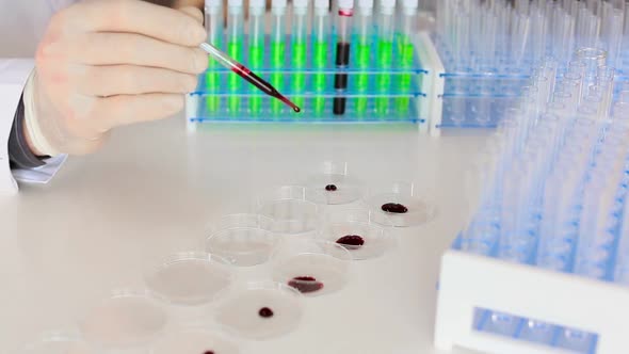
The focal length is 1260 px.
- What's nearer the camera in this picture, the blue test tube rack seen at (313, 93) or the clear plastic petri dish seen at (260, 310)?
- the clear plastic petri dish
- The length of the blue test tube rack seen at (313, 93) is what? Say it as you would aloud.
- nine inches
